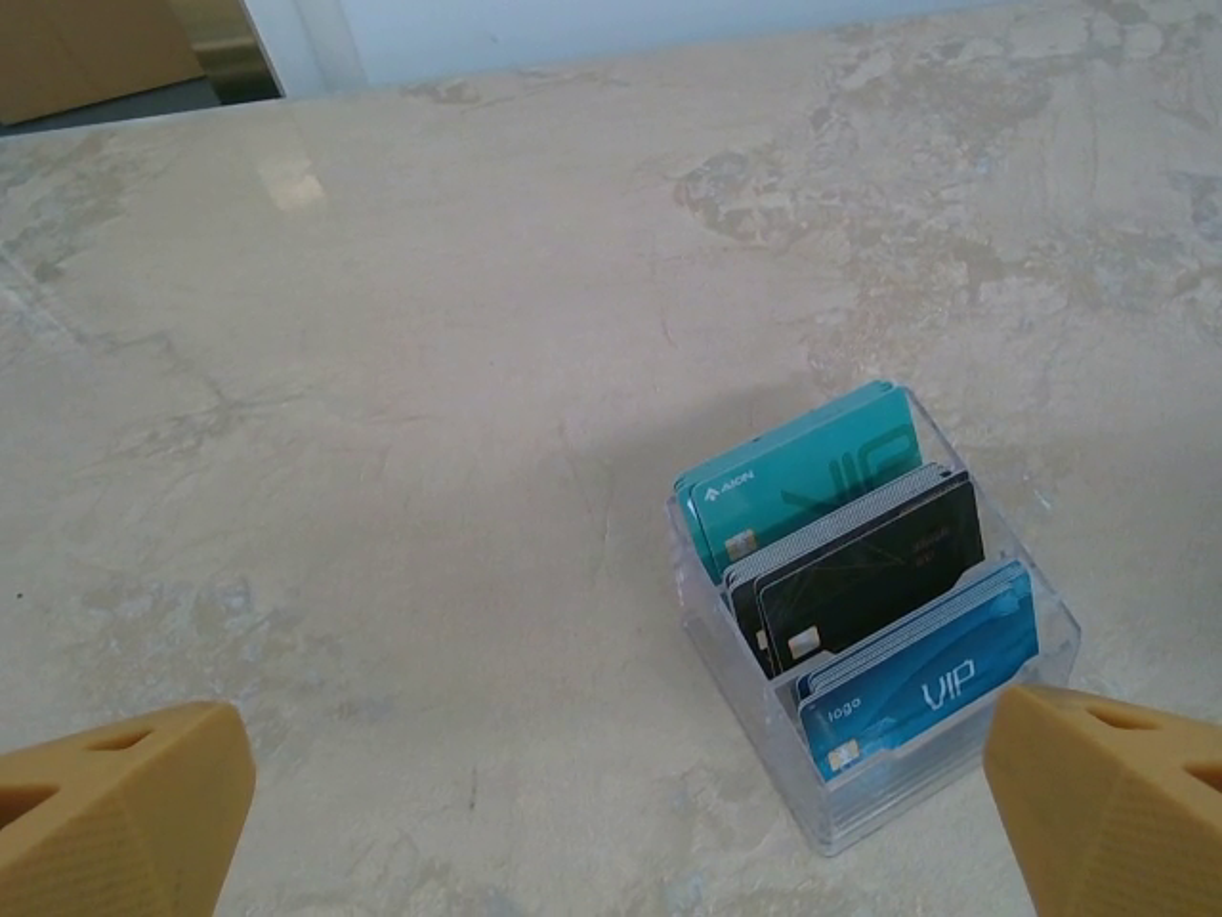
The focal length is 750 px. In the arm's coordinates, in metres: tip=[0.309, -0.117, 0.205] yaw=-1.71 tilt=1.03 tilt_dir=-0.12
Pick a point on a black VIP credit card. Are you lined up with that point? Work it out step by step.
Black VIP credit card: at (888, 553)
Spot straight below the gripper: (623, 859)
Gap right in the image ≈ 0.089 m
Gap up in the image ≈ 0.086 m
Image right, in the arm's axes = (cos(yaw), sin(yaw)) = (cos(-1.71), sin(-1.71)) = (-0.139, -0.990)
Image up, in the arm's axes = (-sin(yaw), cos(yaw)) = (0.990, -0.139)
Move = gap right × image right + gap up × image up = 0.089 × (-0.139, -0.990) + 0.086 × (0.990, -0.139) = (0.073, -0.100) m
Goal = tip + move = (0.309, -0.117) + (0.073, -0.100) = (0.382, -0.217) m
Distance to move = √(0.073² + (-0.100)²) = 0.124 m
Lined up (within 0.02 m)? 0.124 ≥ 0.02, so no
